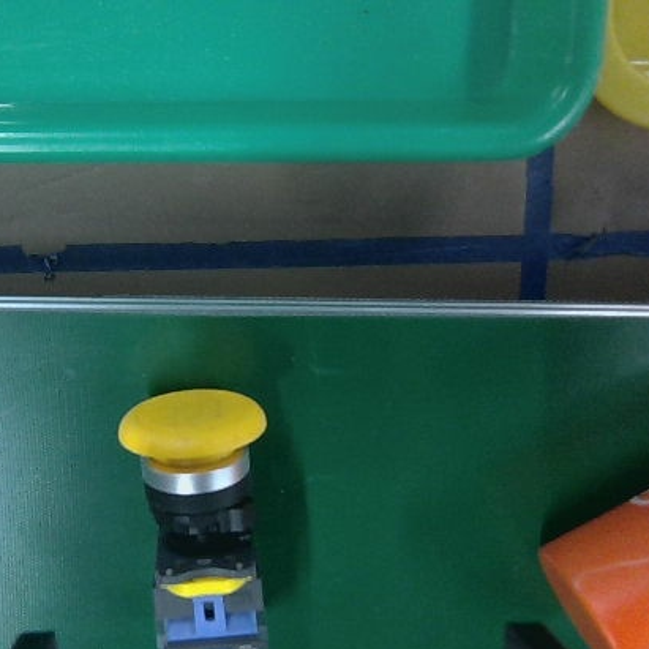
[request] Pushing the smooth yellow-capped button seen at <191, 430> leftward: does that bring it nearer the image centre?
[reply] no
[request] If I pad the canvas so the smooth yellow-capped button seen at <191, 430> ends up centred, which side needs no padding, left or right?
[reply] right
